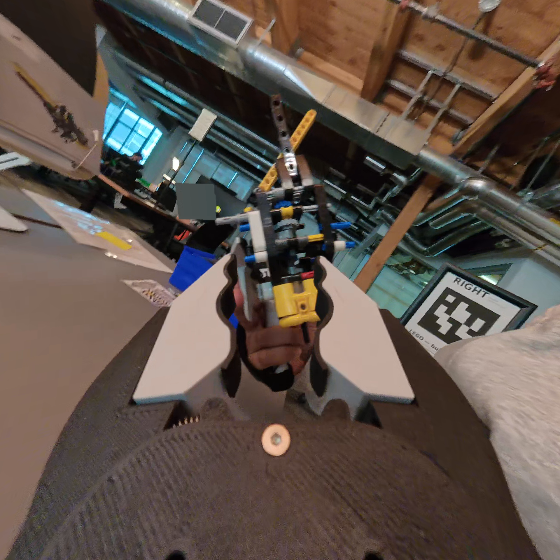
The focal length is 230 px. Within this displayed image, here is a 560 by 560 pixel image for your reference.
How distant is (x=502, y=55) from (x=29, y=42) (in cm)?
327.0

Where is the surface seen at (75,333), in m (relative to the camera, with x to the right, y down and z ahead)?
(-0.231, 0.061, 0.265)

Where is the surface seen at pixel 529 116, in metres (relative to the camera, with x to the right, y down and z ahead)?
(2.453, -1.610, 2.310)

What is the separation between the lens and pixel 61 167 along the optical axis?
1.248 feet

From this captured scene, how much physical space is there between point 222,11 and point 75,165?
3448 mm

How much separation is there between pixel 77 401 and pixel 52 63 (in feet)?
1.537

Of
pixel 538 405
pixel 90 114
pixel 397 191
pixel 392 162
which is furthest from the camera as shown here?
pixel 397 191

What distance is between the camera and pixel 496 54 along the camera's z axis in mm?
2047

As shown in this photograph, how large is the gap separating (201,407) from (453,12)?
3311mm

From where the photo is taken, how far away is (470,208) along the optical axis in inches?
96.16

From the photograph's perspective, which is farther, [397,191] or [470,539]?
[397,191]

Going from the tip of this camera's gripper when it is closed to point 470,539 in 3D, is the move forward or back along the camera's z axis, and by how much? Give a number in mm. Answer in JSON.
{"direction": "back", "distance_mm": 114}

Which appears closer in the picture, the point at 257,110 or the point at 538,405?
the point at 538,405

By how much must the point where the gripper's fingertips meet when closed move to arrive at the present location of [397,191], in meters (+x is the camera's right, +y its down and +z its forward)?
(1.558, -1.160, 2.965)

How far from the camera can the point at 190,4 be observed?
2717 mm

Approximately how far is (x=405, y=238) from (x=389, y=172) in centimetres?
159.4

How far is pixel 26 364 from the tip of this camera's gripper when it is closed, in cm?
23.9

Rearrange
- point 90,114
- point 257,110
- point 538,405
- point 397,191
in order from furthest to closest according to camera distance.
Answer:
point 257,110 → point 397,191 → point 90,114 → point 538,405

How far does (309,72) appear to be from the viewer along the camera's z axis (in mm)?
2542

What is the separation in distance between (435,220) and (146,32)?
18.944 ft

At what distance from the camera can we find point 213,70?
13.918ft

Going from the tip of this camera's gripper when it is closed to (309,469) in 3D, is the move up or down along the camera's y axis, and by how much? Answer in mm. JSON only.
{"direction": "down", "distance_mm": 51}

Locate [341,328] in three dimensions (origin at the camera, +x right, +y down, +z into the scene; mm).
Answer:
(22, 17, 83)

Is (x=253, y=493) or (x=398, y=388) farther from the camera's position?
(x=398, y=388)

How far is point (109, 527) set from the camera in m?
0.039

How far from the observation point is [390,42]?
216.9 cm

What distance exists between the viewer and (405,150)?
7.990 ft
